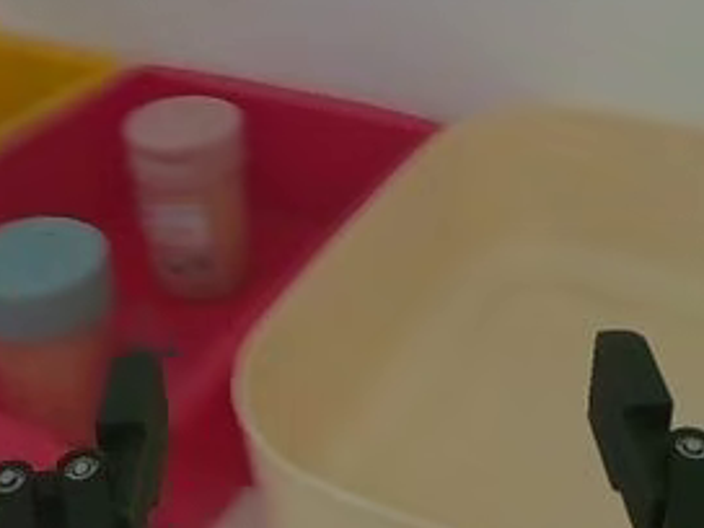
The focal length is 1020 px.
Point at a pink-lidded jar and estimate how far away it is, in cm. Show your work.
Location: (187, 156)
Edges: (183, 96), (191, 295)
Size in pixels = sqrt((191 - 183)**2 + (295 - 96)**2) = 199 px
True size ~ 9.0 cm
Distance from the camera = focal length * true size / size in pixels = 1020 * 9.0 / 199 = 46.1 cm
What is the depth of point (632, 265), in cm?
46.8
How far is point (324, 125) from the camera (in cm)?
48.7
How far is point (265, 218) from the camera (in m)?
0.511
